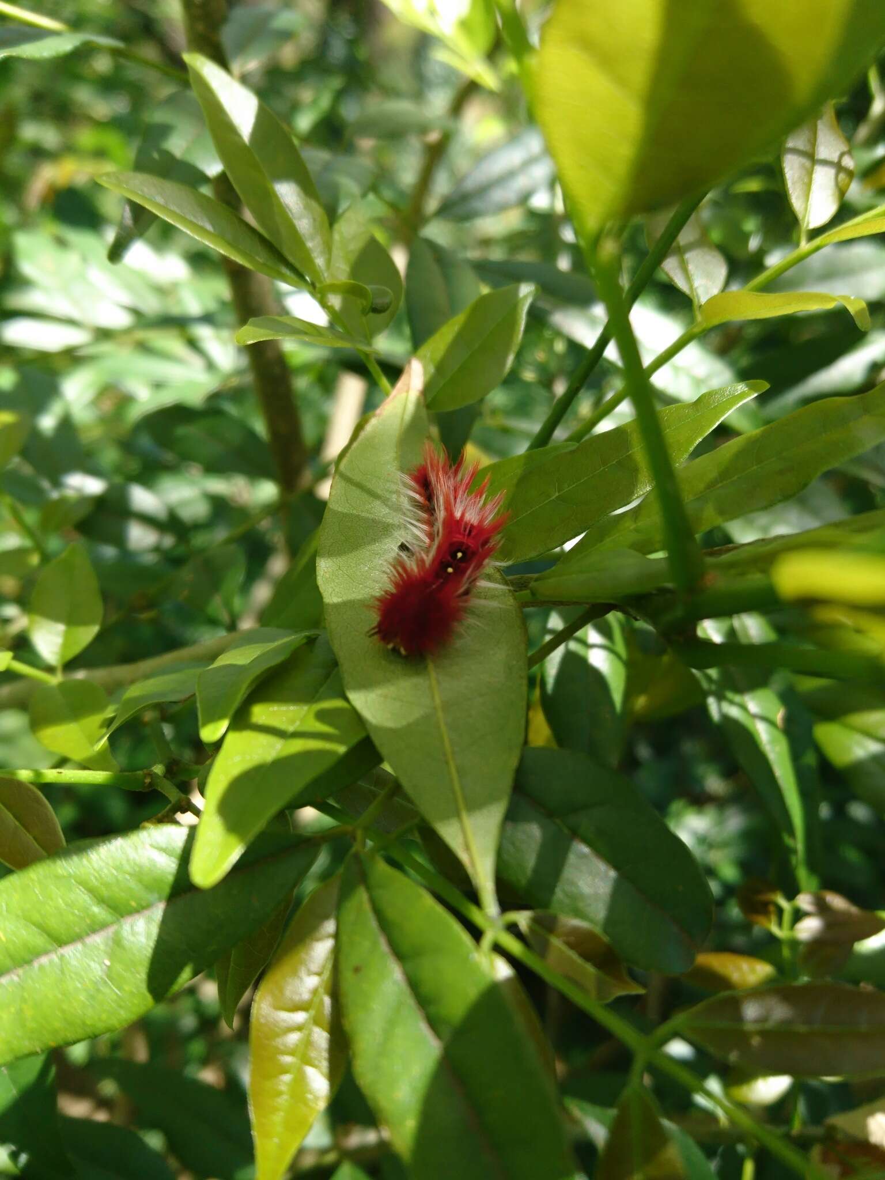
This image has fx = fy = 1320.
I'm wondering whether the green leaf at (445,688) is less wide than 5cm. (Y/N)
Y.
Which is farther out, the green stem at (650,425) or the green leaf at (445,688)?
green leaf
